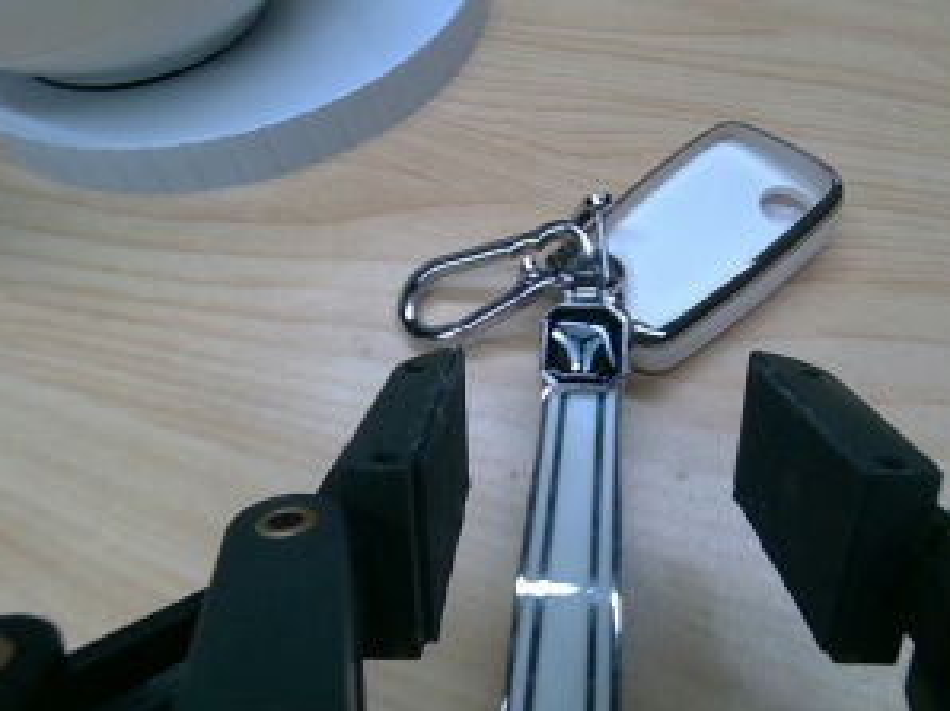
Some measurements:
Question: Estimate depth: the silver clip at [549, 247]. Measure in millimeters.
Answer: About 162 mm.

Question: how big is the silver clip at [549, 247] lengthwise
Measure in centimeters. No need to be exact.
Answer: About 5 cm.

